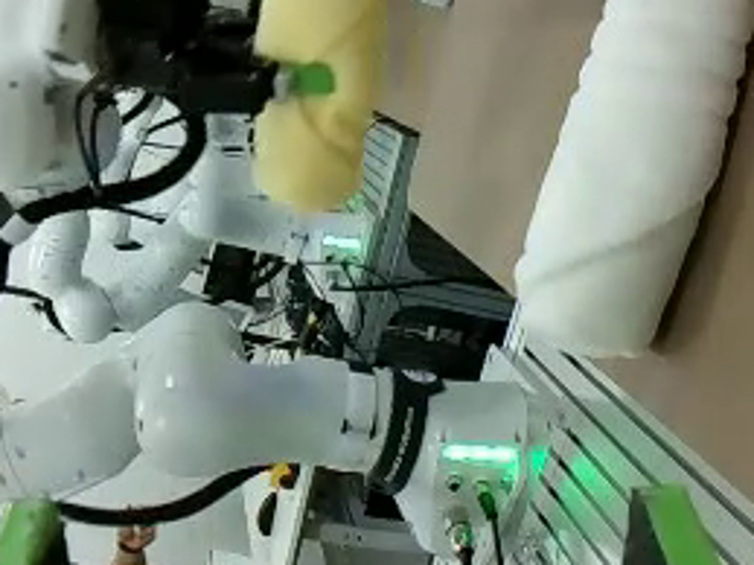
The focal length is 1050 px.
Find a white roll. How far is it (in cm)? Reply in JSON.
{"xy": [633, 173], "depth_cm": 51.0}
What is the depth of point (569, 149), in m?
0.538
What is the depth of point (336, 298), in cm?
232.1
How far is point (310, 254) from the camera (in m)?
2.322
